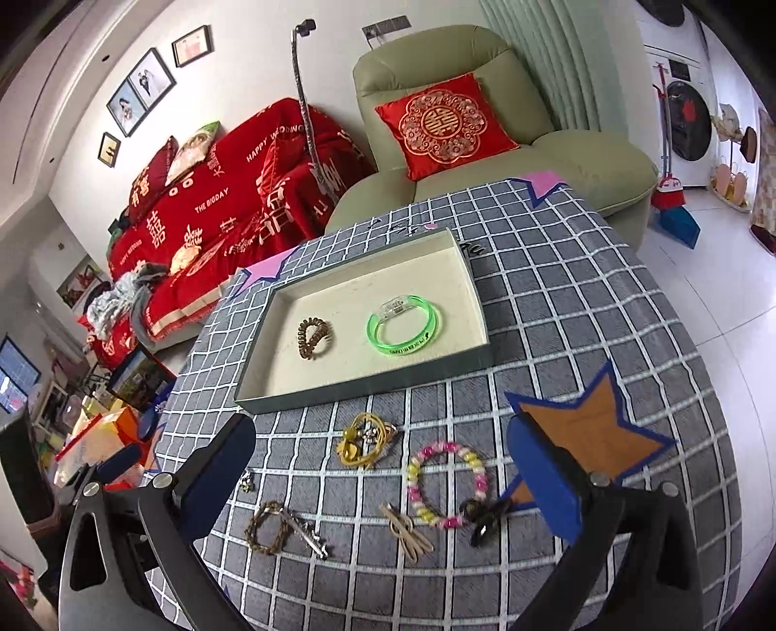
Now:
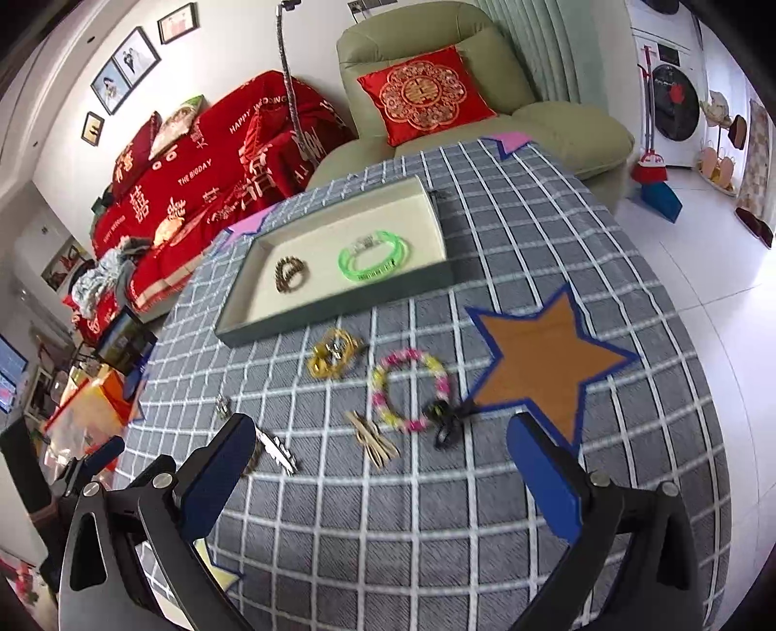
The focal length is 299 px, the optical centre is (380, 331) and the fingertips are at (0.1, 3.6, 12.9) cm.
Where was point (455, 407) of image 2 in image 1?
[492, 505]
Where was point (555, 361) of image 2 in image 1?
[594, 454]
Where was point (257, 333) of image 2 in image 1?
[281, 404]
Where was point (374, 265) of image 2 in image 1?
[407, 340]
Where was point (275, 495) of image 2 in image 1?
[304, 576]
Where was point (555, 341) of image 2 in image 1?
[596, 431]
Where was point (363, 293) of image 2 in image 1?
[396, 374]
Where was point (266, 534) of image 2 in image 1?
[296, 610]
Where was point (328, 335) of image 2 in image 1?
[358, 418]
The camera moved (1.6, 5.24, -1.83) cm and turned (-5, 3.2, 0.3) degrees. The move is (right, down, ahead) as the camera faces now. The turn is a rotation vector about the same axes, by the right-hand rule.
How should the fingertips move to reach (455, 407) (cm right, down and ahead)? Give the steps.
In image 1: (492, 505)
Lens distortion: too large to triangulate
Estimated depth ~ 21.2 cm
Right of the camera ~ 5.6 cm
Down from the camera ~ 5.6 cm
From the fingertips = (right, down, depth) - fingertips = (5.6, 5.6, 21.2) - (0.1, 3.6, 12.9) = (5.5, 2.0, 8.3) cm
Between the fingers? no
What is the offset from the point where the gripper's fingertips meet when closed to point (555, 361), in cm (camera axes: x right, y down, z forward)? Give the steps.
In image 1: (594, 454)
Lens distortion: too large to triangulate
Estimated depth ~ 20.2 cm
Right of the camera ~ 13.6 cm
Down from the camera ~ 2.3 cm
From the fingertips = (right, down, depth) - fingertips = (13.6, 2.3, 20.2) - (0.1, 3.6, 12.9) = (13.5, -1.3, 7.3) cm
Between the fingers? no
